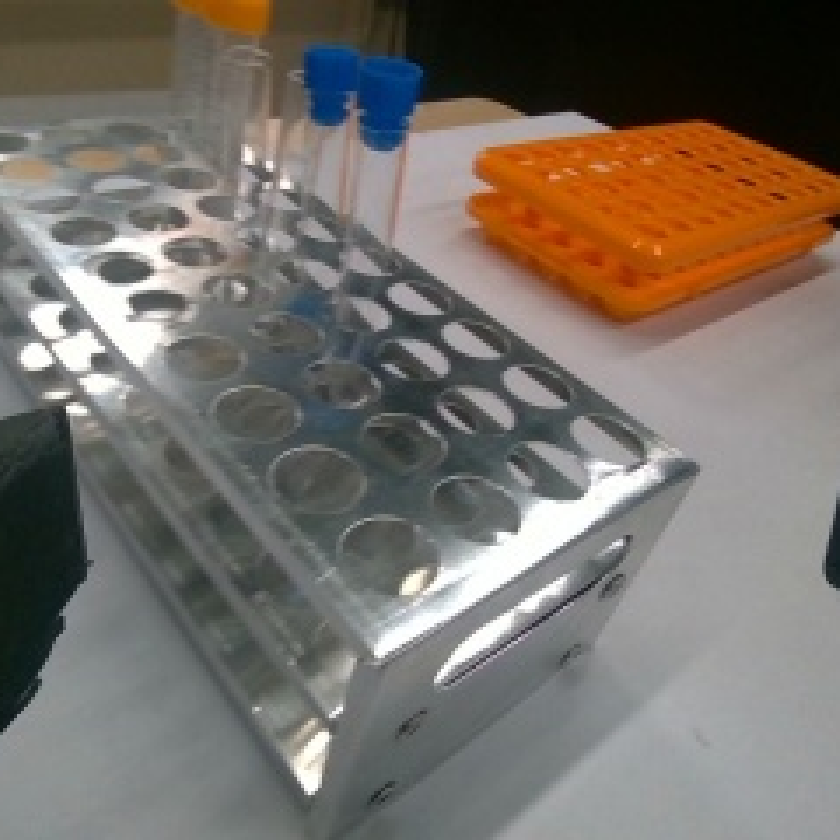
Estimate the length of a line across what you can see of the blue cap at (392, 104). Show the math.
True span ≈ 2.3 cm
Endpoints: (392, 61), (392, 148)
Span in pixels = 148 - 61 = 87 px
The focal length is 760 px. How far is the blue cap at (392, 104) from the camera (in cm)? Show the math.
Distance = focal length × true span / span in pixels = 760 × 2.3 / 87 = 20.1 cm
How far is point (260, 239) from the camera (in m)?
0.231
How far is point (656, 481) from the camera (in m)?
0.175
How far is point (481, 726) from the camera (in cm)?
19.3
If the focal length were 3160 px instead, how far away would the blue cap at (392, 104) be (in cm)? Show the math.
Distance = focal length × true span / span in pixels = 3160 × 2.3 / 87 = 83.5 cm
